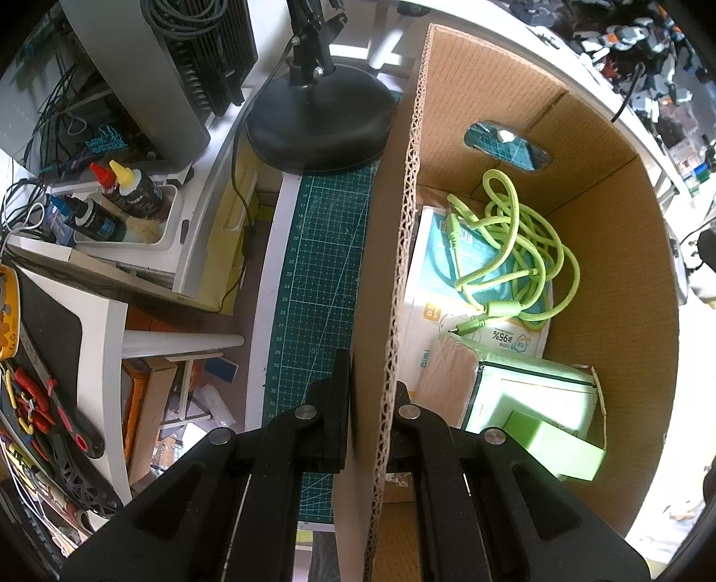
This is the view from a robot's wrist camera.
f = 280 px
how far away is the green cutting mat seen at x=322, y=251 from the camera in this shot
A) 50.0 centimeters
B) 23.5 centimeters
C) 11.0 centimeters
B) 23.5 centimeters
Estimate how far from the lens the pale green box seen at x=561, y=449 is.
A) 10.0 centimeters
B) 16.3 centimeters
A) 10.0 centimeters
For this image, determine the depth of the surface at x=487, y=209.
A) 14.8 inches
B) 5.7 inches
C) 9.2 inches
C) 9.2 inches
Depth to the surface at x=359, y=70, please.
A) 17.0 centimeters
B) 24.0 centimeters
B) 24.0 centimeters
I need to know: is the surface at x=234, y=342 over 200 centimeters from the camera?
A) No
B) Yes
A) No
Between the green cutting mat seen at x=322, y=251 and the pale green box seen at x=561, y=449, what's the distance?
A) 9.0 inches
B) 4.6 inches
A) 9.0 inches
